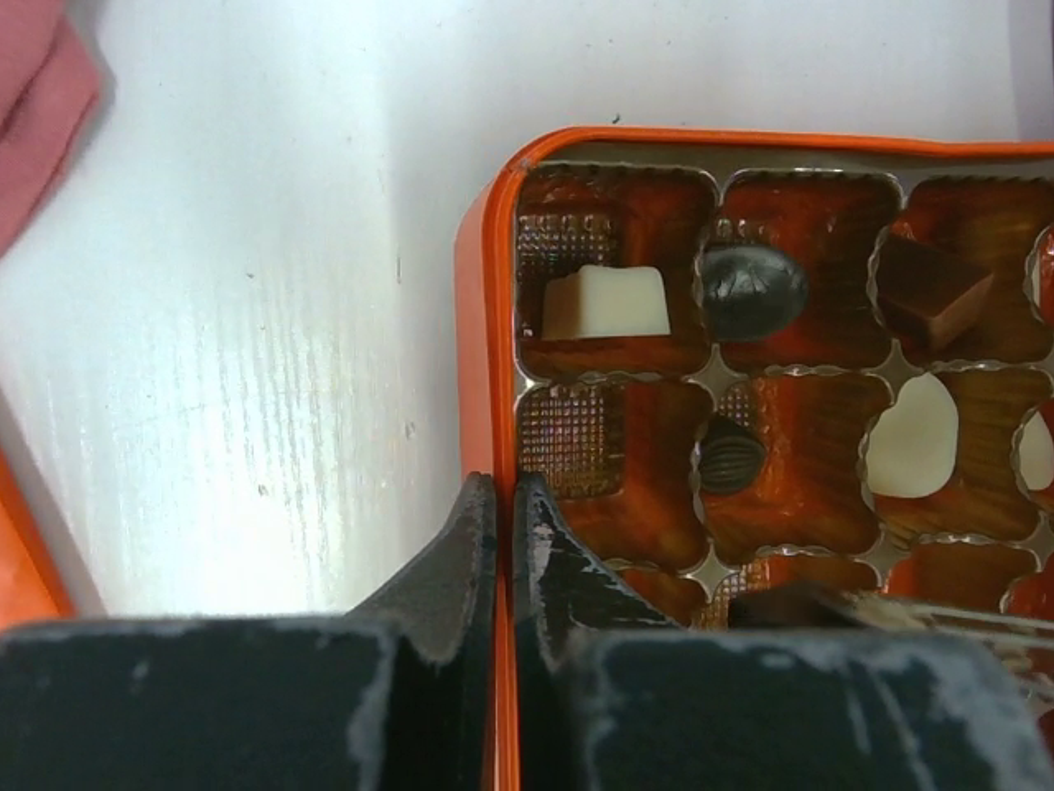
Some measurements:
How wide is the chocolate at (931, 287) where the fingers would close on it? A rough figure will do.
Approximately 28 mm.
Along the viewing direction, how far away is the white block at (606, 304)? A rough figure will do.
Looks like 168 mm.
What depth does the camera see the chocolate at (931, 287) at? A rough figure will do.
The depth is 175 mm.
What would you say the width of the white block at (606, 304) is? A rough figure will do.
Probably around 17 mm.
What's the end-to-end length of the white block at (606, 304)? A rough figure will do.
29 mm.
